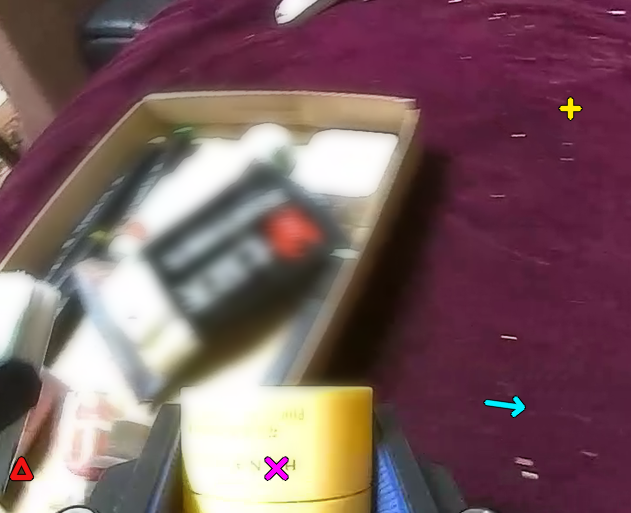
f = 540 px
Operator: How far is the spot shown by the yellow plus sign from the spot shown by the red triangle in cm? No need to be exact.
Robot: 38
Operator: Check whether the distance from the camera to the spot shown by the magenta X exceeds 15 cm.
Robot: No
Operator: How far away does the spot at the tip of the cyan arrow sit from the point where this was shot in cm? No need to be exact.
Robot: 20
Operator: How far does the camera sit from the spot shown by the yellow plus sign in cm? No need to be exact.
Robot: 31
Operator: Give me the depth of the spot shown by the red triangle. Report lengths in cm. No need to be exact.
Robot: 23
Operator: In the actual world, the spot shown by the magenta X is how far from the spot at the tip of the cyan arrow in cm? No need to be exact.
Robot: 15
